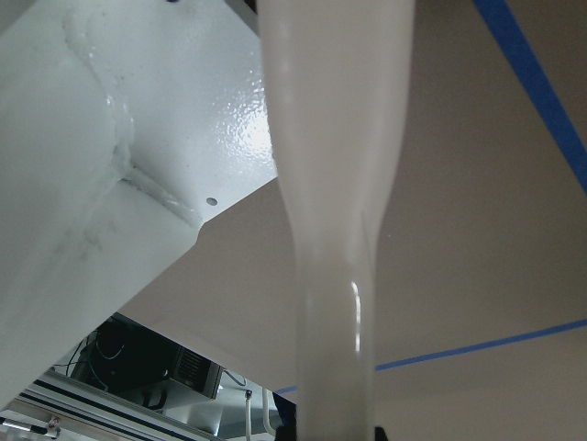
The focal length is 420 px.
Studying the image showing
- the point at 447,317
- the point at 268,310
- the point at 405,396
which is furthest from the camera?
the point at 405,396

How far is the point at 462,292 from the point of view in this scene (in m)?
0.323

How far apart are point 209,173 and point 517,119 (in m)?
0.167

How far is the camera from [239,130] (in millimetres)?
222

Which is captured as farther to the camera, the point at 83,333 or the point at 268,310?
the point at 268,310

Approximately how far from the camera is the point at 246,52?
0.190m

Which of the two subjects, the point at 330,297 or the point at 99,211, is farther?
the point at 99,211

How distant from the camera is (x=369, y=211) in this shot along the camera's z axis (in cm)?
16.0

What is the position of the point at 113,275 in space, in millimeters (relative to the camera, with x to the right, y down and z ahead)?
(-97, 30, 226)

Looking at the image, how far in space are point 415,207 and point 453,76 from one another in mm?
88

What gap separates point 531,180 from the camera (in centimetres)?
23.7

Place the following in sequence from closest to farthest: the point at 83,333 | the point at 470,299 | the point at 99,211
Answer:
the point at 83,333, the point at 99,211, the point at 470,299

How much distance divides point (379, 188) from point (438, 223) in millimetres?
124

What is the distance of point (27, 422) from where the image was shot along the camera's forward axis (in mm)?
864

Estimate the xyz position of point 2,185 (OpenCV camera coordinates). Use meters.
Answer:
(-0.114, -0.013, 0.164)

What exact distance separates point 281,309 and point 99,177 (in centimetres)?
20.0

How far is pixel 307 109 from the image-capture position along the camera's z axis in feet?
0.530

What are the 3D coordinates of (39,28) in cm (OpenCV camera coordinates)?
(-10.0, -7.5, 16.6)

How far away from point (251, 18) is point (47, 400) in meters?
0.956

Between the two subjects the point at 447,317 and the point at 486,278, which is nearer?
the point at 486,278

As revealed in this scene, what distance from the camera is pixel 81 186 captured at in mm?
217

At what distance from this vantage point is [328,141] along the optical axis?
0.159 m

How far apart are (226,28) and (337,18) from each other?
54mm
